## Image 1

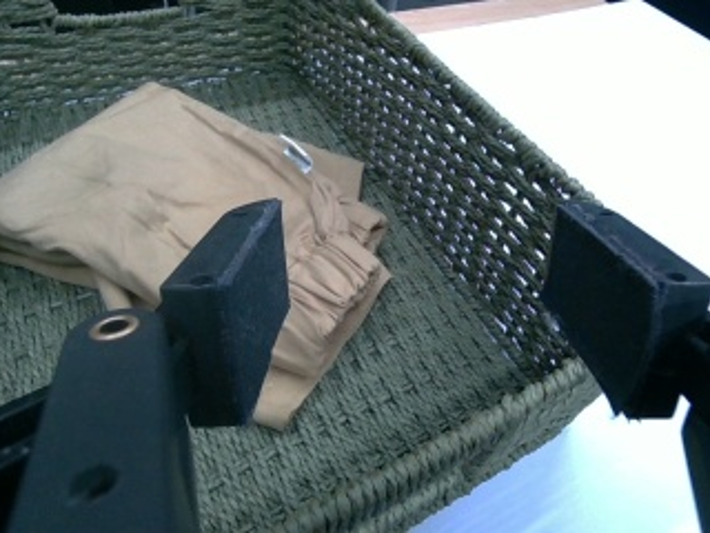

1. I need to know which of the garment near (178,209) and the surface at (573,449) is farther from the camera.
garment near (178,209)
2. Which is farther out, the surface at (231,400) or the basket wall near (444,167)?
basket wall near (444,167)
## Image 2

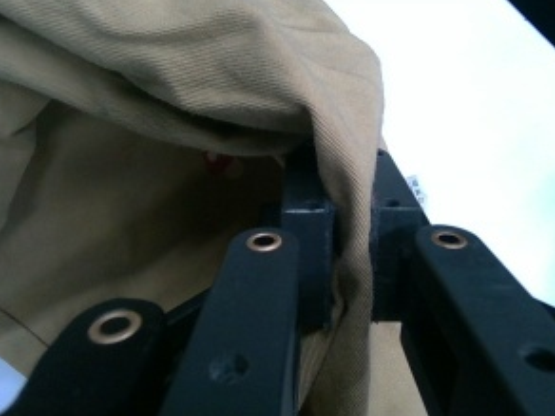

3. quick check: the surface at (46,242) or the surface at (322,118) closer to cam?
surface at (322,118)
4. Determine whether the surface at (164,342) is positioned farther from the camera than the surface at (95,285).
no
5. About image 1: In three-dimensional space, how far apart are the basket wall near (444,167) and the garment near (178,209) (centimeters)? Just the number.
15
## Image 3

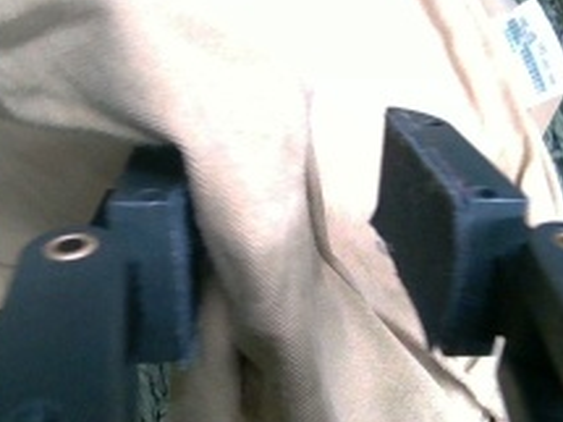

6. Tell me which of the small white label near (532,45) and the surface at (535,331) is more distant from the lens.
small white label near (532,45)
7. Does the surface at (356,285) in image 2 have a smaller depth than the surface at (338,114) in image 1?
yes
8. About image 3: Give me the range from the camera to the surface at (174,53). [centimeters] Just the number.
9
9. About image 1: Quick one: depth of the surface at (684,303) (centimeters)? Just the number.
7
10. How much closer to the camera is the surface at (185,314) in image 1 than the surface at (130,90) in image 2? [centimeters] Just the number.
3
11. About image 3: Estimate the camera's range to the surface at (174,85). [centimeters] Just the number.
9
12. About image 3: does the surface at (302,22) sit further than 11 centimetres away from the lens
yes
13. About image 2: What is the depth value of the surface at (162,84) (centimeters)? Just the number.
10
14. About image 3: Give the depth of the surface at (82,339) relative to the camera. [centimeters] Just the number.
6
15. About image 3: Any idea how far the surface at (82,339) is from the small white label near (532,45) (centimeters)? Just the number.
17
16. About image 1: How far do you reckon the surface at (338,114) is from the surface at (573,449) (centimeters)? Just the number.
29
